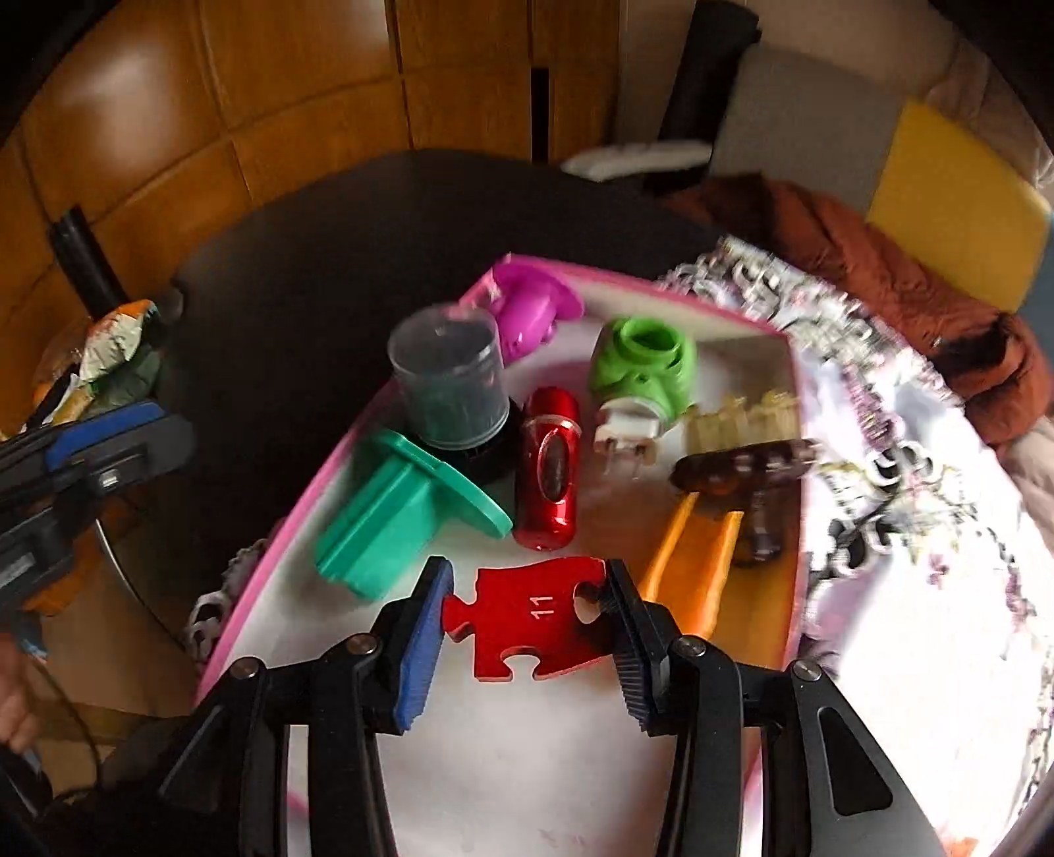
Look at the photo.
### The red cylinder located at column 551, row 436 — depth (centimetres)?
16cm.

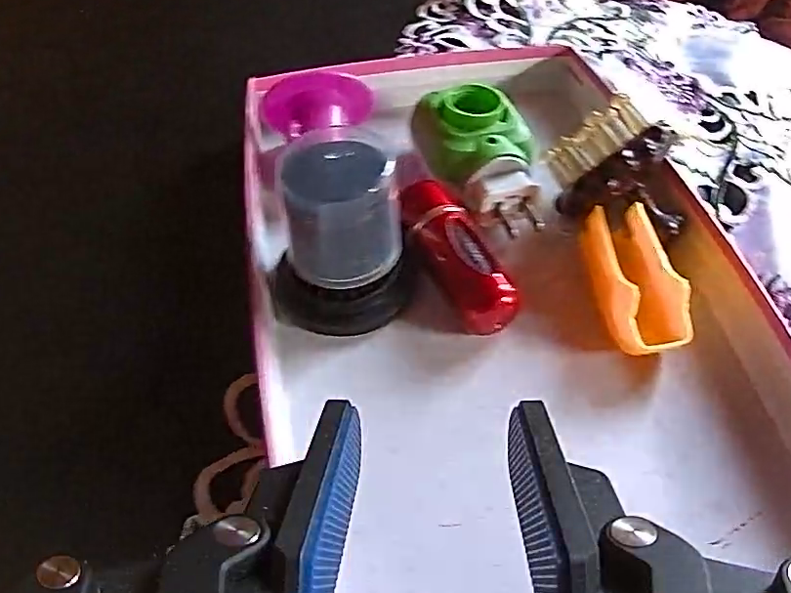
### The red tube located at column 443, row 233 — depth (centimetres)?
24cm.

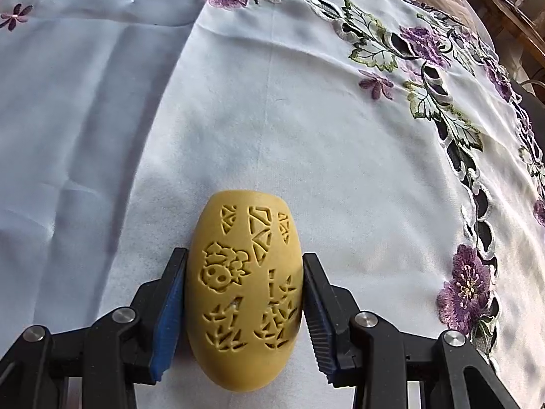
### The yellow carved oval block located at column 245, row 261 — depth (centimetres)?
10cm.

